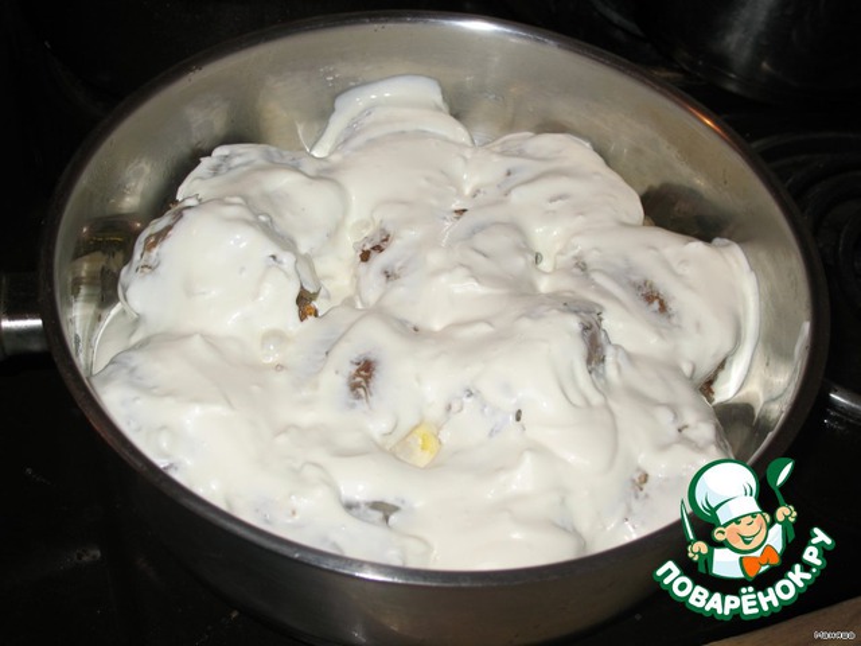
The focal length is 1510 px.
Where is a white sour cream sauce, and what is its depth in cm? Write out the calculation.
Pixel: (425, 341)
Endpoints: (113, 314), (743, 373)
Span in pixels = sqrt((743 - 113)^2 + (373 - 314)^2) = 633 px
Actual span ≈ 20.0 cm
Distance = focal length * actual span / span in pixels = 1510 * 20.0 / 633 = 47.7 cm
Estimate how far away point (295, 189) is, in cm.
51.4
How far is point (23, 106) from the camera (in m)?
0.622
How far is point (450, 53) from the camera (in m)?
0.556
